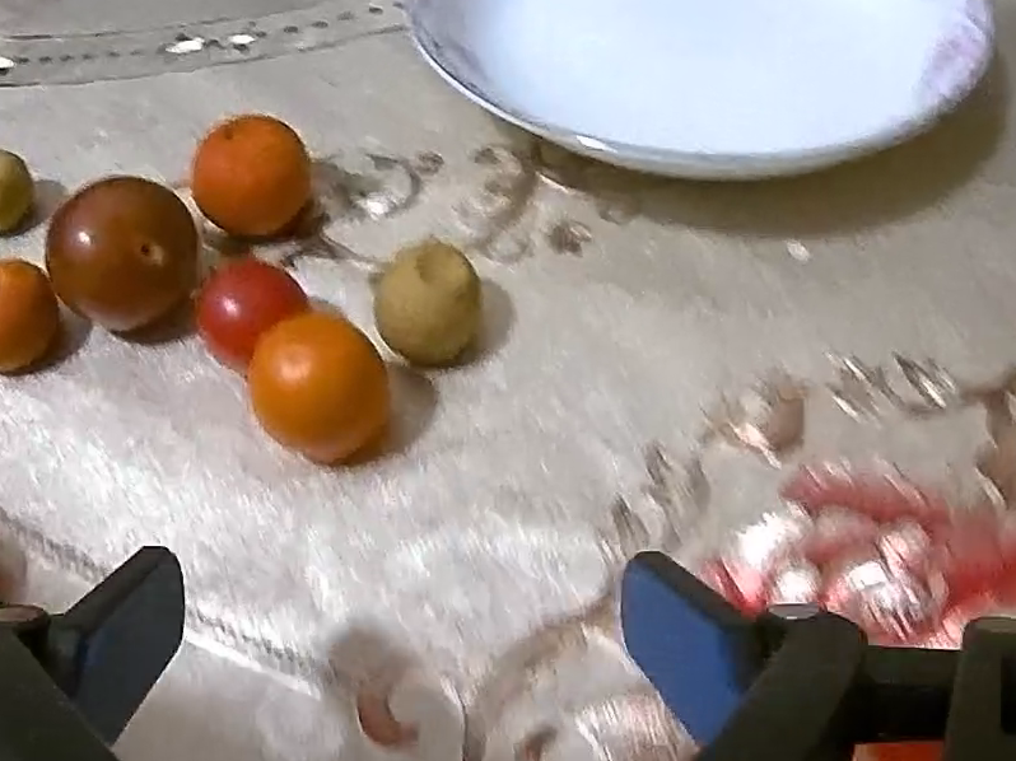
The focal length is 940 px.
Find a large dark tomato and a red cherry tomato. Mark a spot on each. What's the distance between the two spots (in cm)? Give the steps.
Large dark tomato: at (124, 237), depth ~ 23.4 cm
Red cherry tomato: at (251, 294), depth ~ 22.5 cm
Difference in the image plane ~ 3.9 cm
Depth difference = 23.4 - 22.5 = 0.9 cm
Distance = sqrt(difference in the image plane**2 + depth difference**2) = sqrt(3.9**2 + 0.9**2) = 4.0 cm
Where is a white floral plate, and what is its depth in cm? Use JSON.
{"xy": [675, 13], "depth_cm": 29.3}
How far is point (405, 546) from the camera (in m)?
0.203
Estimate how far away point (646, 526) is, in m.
0.195
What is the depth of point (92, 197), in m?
0.238
